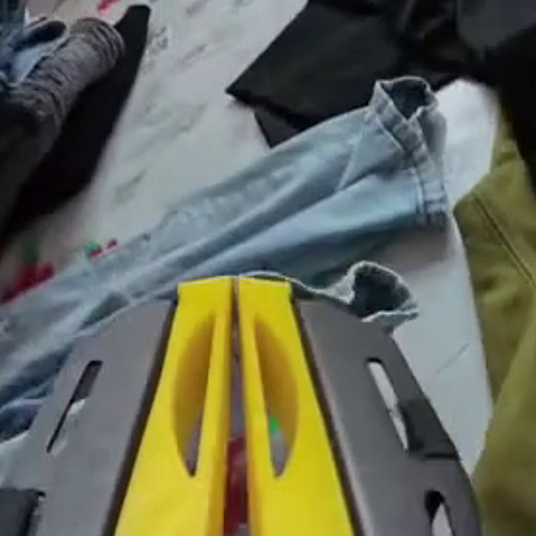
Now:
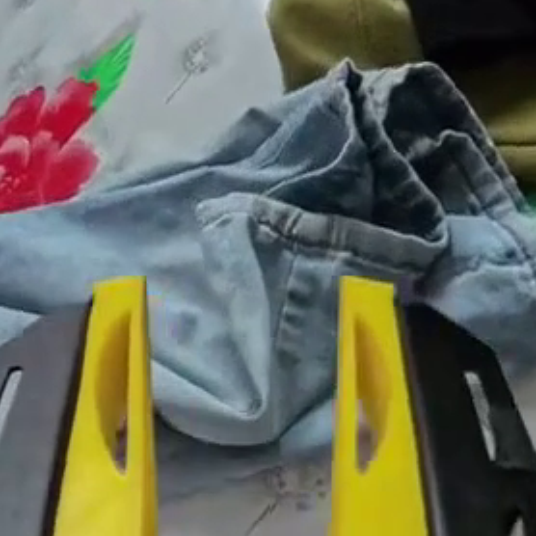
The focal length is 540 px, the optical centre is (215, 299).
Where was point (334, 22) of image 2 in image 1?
[530, 525]
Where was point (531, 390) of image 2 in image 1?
out of view
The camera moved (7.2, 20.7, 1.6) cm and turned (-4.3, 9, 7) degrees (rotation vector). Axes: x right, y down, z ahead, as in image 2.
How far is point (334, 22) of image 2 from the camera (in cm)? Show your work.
Same point in image 1: (530, 525)
Lens distortion: too large to triangulate
Estimated depth ≈ 24.0 cm
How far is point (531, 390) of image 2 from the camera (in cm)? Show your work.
Same point in image 1: out of view, so can't triangulate
Estimated depth ≈ 18.1 cm
